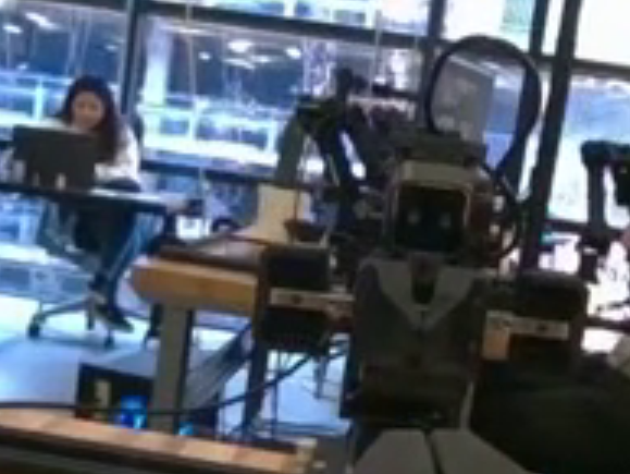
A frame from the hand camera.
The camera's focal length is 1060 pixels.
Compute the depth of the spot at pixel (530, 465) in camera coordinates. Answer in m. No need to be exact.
2.34 metres
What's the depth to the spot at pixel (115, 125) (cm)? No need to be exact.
437 centimetres
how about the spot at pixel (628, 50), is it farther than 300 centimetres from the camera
yes
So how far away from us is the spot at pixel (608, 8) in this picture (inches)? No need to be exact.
185 inches
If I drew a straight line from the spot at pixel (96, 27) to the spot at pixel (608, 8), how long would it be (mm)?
2278 millimetres
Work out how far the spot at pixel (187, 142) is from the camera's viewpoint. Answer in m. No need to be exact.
4.83 metres
